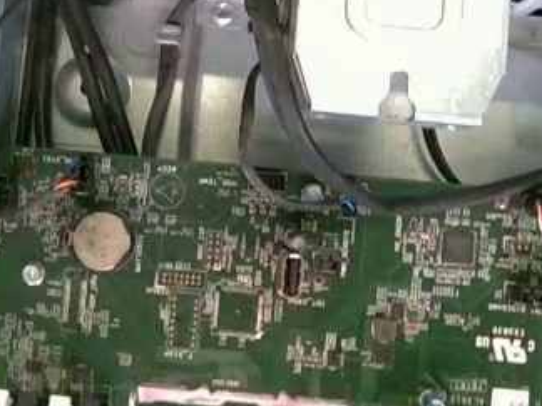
the point at (211, 25) depth from viewpoint (meters) = 0.24
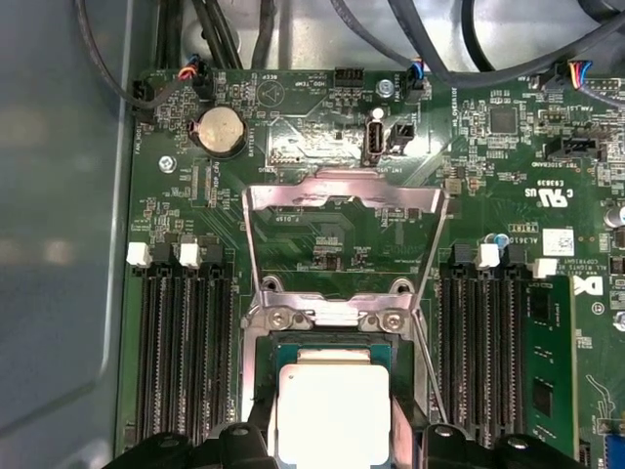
the point at (62, 421) depth from viewpoint (meters) = 0.13
